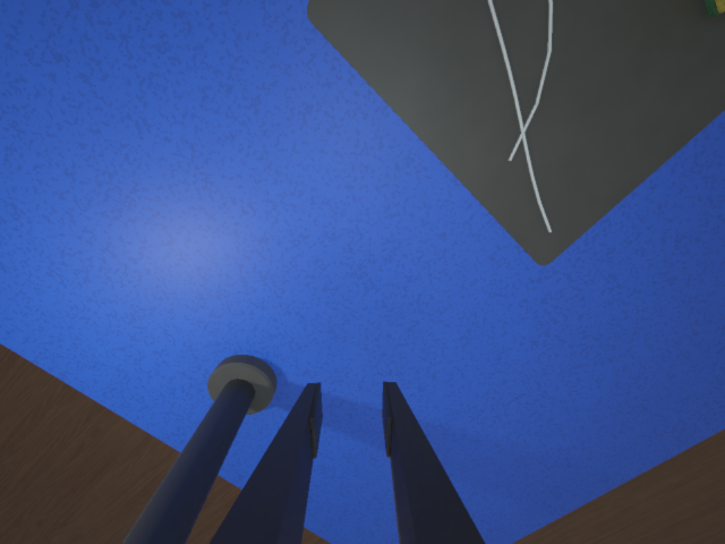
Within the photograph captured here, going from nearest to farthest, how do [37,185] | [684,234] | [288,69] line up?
[288,69] < [37,185] < [684,234]

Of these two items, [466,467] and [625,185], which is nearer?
[625,185]

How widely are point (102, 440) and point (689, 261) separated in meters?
2.192

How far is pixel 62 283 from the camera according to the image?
0.326 m

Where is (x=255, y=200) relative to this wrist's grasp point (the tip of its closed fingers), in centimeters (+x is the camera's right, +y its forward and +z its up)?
(-12.0, 21.0, 12.7)

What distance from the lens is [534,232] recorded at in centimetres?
32.0

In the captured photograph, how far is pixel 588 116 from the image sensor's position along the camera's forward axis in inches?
11.07

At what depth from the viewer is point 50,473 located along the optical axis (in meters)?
1.393

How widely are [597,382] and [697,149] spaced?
1.058 ft

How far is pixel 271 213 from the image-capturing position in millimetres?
306

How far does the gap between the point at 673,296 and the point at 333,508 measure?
24.56 inches

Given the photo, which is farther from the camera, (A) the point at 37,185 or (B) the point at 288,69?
(A) the point at 37,185

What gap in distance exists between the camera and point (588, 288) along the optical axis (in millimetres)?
345

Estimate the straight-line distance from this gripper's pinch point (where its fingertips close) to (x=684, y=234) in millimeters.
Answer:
477

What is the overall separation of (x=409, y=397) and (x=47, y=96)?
0.552 m

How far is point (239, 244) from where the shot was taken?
0.316m

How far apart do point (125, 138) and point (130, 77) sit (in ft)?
0.194

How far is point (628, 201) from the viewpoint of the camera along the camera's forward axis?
0.311m

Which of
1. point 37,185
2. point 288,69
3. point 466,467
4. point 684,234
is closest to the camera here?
point 288,69

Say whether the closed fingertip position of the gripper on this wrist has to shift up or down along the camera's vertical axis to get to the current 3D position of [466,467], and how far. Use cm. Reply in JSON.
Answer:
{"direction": "down", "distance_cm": 28.9}

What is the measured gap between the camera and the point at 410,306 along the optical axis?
347 millimetres

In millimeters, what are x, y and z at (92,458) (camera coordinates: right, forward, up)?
(-1416, 1368, -977)

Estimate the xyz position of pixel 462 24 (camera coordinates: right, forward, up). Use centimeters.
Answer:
(9.7, 25.4, 24.0)

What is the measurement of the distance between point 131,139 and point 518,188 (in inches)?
16.91

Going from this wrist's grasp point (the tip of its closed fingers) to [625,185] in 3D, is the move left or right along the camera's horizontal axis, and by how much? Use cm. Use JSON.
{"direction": "right", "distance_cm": 31.1}

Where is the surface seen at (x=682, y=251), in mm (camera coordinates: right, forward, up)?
(407, 332, 27)
